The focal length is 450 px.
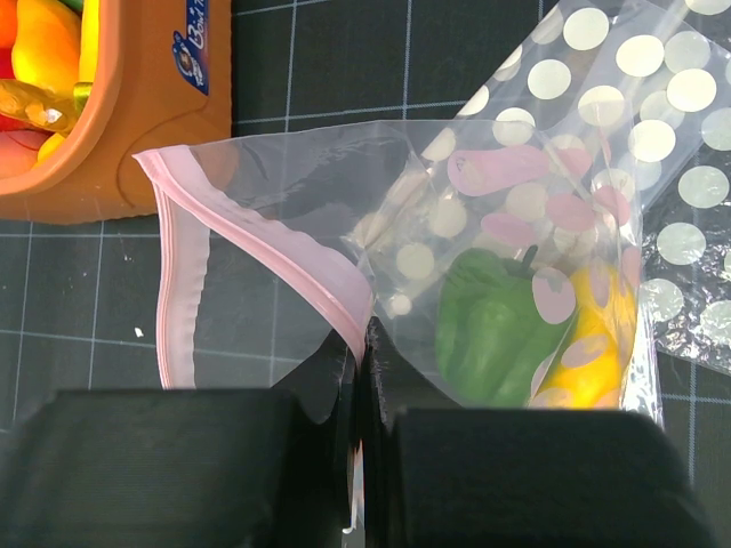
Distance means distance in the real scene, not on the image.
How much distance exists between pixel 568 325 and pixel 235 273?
0.279 meters

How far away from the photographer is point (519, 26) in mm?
346

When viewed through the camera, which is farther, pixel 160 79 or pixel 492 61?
pixel 492 61

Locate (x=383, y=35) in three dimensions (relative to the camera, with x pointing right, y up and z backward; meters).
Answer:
(0.014, 0.202, -0.379)

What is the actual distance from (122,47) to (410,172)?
0.204m

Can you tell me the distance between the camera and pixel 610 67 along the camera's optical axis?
313 millimetres

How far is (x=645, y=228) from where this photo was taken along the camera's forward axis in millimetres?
308

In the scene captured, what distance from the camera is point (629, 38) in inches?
12.26

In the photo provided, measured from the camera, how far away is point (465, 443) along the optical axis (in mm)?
32

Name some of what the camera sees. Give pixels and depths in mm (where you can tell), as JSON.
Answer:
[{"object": "zipper", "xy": [299, 267]}, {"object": "zip-top bag", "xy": [287, 206]}, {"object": "counter", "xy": [343, 57], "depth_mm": 389}]

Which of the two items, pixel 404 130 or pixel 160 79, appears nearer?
pixel 160 79

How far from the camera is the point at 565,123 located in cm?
31.8

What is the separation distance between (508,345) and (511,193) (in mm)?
120

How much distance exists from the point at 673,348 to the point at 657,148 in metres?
0.137

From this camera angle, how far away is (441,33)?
36.4 cm

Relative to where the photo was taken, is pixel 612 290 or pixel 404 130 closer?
pixel 612 290

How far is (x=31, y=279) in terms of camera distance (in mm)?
484

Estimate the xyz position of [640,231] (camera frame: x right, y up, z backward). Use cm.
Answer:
(18.9, 2.9, -30.7)
